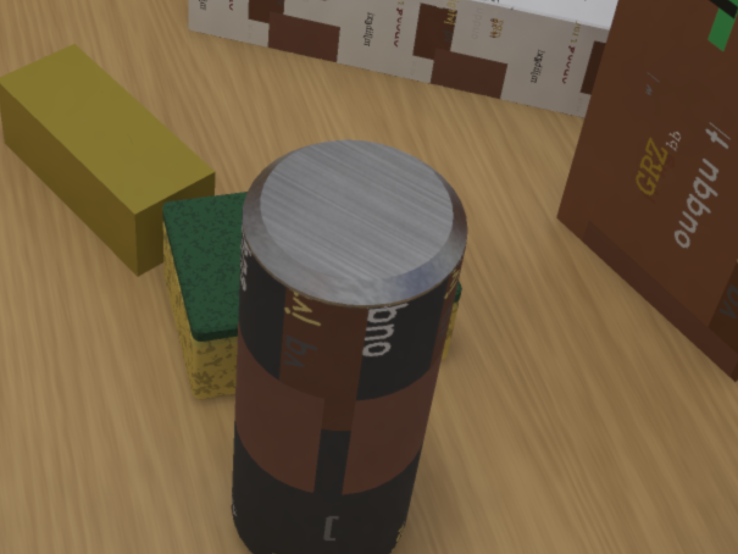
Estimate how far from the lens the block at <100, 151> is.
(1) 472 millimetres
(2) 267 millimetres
1
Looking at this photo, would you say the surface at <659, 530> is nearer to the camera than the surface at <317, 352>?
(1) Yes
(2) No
2
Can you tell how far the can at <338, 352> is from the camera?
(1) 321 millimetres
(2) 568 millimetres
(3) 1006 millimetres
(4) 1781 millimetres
1
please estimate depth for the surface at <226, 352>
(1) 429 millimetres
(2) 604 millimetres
1
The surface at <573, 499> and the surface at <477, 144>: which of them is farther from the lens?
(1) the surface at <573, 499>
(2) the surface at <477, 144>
2
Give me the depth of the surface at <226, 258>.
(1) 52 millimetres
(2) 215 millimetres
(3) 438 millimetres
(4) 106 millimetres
3
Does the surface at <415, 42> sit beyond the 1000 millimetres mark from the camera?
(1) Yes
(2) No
2
